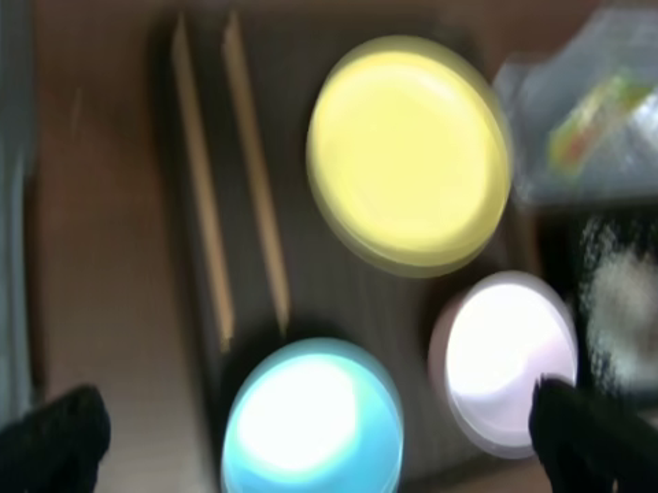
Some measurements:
How far into the scene is the point at (x=270, y=451), counting from the camera in mm? Reply in plain English.
The point at (x=270, y=451) has a depth from the camera of 314 mm.

Say the depth of the point at (x=272, y=297). [mm] Reply in plain English.
The depth of the point at (x=272, y=297) is 336 mm.

What distance separates the point at (x=43, y=28) from the camera in mm? Reply in plain English.
In this image, the depth of the point at (x=43, y=28) is roughly 317 mm.

